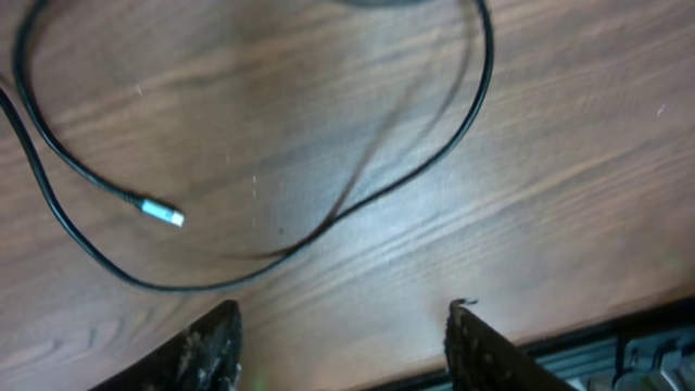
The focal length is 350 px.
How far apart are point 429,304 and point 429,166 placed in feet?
0.48

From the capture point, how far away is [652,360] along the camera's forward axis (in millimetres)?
358

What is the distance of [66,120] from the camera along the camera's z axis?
0.22 m

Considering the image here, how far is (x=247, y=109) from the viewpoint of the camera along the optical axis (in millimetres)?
222

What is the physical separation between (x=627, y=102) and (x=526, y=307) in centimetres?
20.4

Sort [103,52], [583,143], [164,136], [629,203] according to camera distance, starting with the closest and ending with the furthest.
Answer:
[103,52], [164,136], [583,143], [629,203]

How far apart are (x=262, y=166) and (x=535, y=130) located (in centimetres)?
19.2

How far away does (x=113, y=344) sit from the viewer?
32.7 centimetres

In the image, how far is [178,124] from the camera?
0.733 ft

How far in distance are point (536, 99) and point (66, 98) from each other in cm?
29.6

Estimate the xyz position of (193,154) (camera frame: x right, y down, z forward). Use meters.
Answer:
(-0.103, -0.028, 0.235)

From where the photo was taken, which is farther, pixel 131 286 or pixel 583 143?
pixel 131 286

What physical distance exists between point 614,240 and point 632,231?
1.6 centimetres

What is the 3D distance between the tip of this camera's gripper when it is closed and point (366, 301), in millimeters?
235

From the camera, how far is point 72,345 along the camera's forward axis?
324mm

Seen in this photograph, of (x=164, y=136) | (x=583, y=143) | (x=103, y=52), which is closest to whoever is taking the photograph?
(x=103, y=52)

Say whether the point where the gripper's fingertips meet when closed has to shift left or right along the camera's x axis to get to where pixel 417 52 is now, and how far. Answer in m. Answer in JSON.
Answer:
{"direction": "right", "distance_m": 0.042}

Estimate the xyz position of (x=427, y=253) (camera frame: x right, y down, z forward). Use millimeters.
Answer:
(66, 48, 296)

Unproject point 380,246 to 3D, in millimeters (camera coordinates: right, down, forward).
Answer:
(26, 40, 288)

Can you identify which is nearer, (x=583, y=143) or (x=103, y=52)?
(x=103, y=52)

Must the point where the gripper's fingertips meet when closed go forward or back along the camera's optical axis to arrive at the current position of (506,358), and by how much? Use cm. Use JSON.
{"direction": "back", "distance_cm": 3.1}

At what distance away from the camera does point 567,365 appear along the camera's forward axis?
371 mm

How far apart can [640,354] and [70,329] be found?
0.55m

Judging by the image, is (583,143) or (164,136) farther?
(583,143)

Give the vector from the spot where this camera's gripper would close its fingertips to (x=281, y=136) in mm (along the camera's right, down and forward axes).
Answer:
(-43, -73, 138)

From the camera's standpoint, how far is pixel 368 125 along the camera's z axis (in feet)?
0.77

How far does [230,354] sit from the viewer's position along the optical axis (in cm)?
8.7
